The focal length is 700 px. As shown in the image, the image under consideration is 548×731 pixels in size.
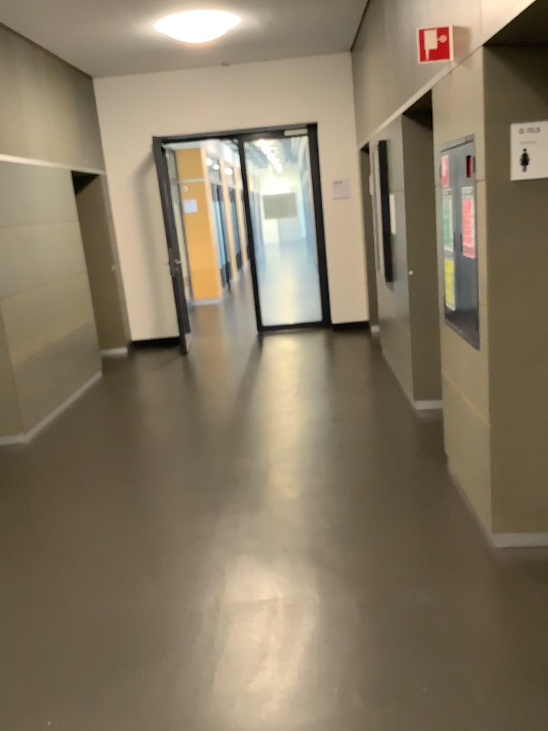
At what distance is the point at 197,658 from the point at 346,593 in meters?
0.67

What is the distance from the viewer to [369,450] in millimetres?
4435

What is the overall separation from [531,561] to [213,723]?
60.2 inches

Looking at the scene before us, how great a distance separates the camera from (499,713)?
6.97ft

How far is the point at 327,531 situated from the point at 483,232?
5.19 feet

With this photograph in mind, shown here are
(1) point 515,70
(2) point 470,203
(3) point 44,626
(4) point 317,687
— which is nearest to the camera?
(4) point 317,687

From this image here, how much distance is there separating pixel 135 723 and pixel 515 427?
1.86 metres

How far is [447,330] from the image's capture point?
3644mm

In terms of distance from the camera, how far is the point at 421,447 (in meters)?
4.43

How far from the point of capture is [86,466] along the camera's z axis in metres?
4.61

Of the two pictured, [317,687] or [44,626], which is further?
[44,626]

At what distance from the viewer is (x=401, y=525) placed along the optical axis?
3.40 meters

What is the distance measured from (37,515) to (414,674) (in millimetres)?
2400

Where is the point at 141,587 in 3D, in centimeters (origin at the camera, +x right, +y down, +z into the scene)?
(-58, 97, 306)

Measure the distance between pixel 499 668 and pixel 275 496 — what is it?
175 cm

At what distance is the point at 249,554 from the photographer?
10.7 ft

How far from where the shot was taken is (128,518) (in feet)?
12.4

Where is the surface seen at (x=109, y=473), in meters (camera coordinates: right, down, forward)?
(-1.04, 0.68, 4.46)

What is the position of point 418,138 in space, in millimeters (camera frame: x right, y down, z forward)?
(958, -1507, 4657)

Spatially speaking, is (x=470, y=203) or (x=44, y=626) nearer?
(x=44, y=626)

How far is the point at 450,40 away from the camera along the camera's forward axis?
2924mm

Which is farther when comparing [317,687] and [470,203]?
[470,203]

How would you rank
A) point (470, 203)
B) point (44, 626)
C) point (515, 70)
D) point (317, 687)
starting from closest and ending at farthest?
point (317, 687)
point (515, 70)
point (44, 626)
point (470, 203)
